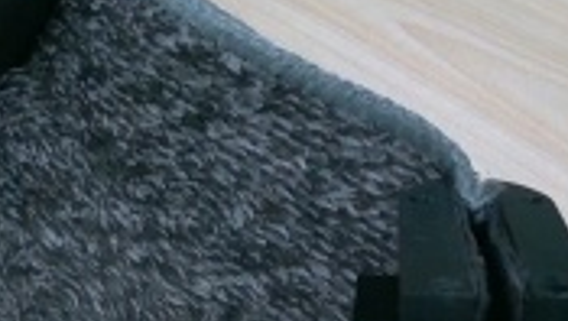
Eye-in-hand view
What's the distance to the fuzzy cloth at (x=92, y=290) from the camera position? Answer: 0.134 m, roughly.
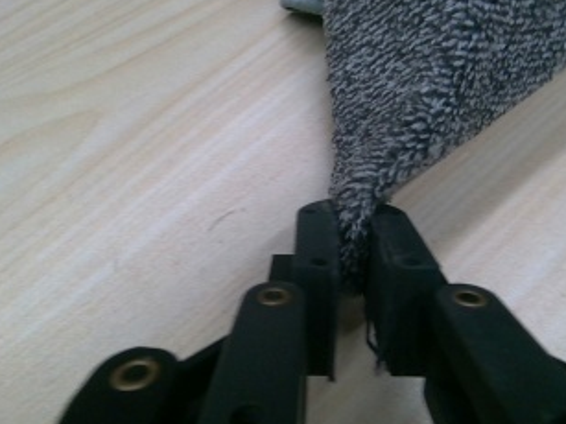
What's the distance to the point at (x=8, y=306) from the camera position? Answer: 0.119 m, roughly.
